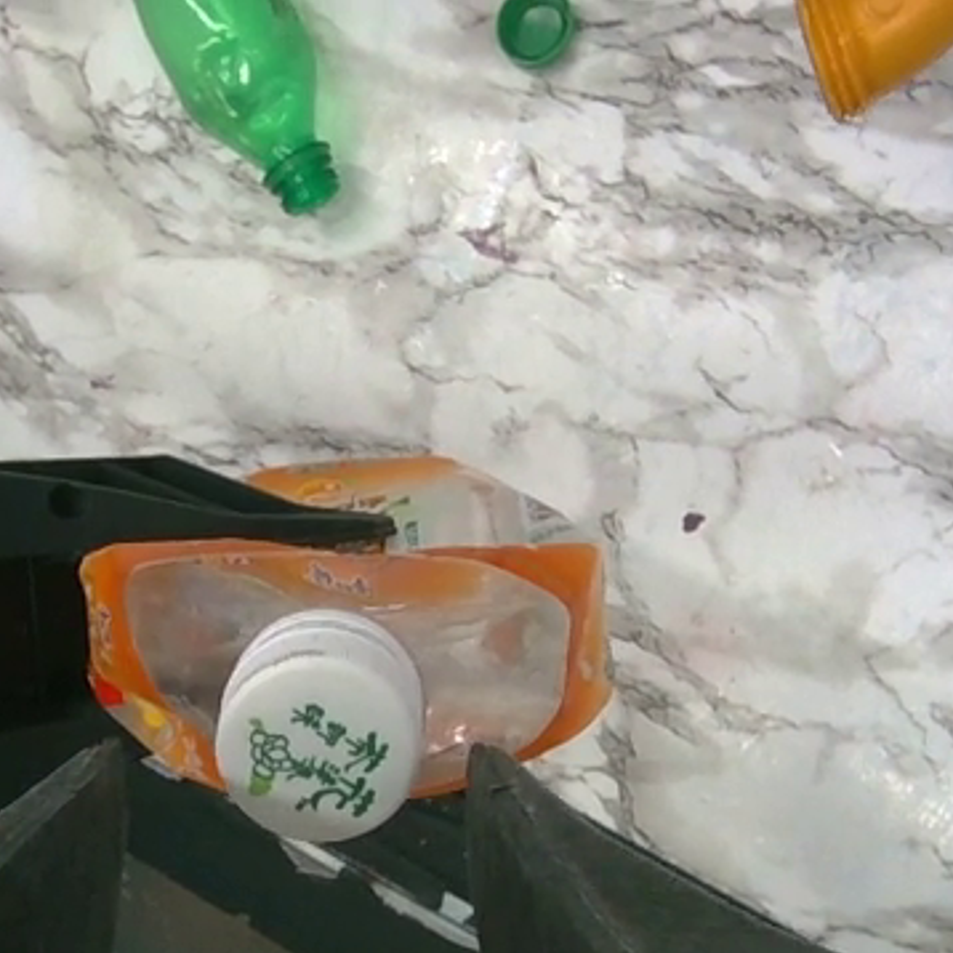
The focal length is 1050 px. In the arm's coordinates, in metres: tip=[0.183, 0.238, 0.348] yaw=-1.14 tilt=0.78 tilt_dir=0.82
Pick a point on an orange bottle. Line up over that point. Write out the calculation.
Orange bottle: pixel (871, 41)
Spot straight below the gripper: (292, 772)
Error right in the image ≈ 0.072 m
Error up in the image ≈ 0.100 m
Image right, in the arm's axes = (cos(yaw), sin(yaw)) = (cos(-1.14), sin(-1.14)) = (0.418, -0.909)
Image up, in the arm's axes = (-sin(yaw), cos(yaw)) = (0.909, 0.418)
Move = error right × image right + error up × image up = 0.072 × (0.418, -0.909) + 0.100 × (0.909, 0.418) = (0.121, -0.024) m
Goal = tip + move = (0.183, 0.238) + (0.121, -0.024) = (0.304, 0.214) m
Length of the move = √(0.121² + (-0.024)²) = 0.123 m
Lined up before the move (within 0.02 m)? 0.123 ≥ 0.02, so no
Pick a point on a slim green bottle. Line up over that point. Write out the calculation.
Slim green bottle: pixel (232, 49)
Spot straight below the gripper: (292, 772)
Error right in the image ≈ -0.139 m
Error up in the image ≈ 0.212 m
Image right, in the arm's axes = (cos(yaw), sin(yaw)) = (cos(-1.14), sin(-1.14)) = (0.418, -0.909)
Image up, in the arm's axes = (-sin(yaw), cos(yaw)) = (0.909, 0.418)
Move = error right × image right + error up × image up = -0.139 × (0.418, -0.909) + 0.212 × (0.909, 0.418) = (0.135, 0.215) m
Goal = tip + move = (0.183, 0.238) + (0.135, 0.215) = (0.318, 0.453) m
Length of the move = √(0.135² + 0.215²) = 0.254 m
Lined up before the move (within 0.02 m)? 0.254 ≥ 0.02, so no
